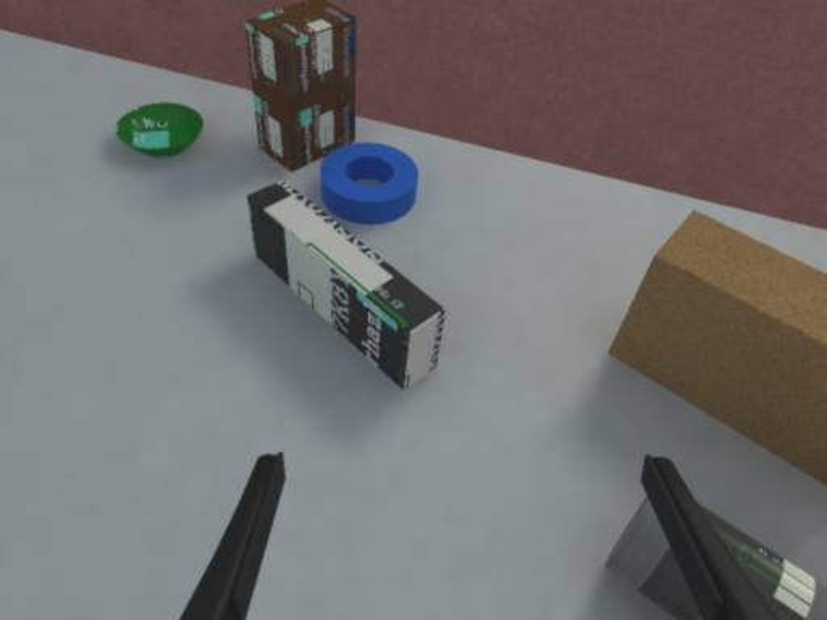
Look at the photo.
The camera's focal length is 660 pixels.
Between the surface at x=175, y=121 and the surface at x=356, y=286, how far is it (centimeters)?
approximately 24.9 cm

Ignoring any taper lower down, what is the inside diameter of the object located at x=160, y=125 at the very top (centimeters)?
approximately 5.6 cm

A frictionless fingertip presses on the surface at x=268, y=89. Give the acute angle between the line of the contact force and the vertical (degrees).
approximately 90°

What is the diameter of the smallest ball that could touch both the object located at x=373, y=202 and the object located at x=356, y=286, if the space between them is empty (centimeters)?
approximately 3.8 cm

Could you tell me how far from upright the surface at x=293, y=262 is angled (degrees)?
approximately 0°

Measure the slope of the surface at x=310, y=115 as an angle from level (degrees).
approximately 90°

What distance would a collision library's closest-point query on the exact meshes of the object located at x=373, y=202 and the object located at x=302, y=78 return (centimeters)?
approximately 1.8 cm

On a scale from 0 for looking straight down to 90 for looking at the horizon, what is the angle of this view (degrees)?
approximately 42°

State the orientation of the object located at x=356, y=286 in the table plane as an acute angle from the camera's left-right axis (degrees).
approximately 46°

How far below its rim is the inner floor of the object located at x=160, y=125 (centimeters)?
approximately 1.1 cm

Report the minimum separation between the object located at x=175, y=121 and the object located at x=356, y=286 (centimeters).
approximately 10.9 cm

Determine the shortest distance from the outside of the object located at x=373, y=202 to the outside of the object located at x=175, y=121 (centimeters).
approximately 9.3 cm

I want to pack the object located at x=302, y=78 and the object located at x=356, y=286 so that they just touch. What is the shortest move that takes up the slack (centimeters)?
approximately 6.8 cm

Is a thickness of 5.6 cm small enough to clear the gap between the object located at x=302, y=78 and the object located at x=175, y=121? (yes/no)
no

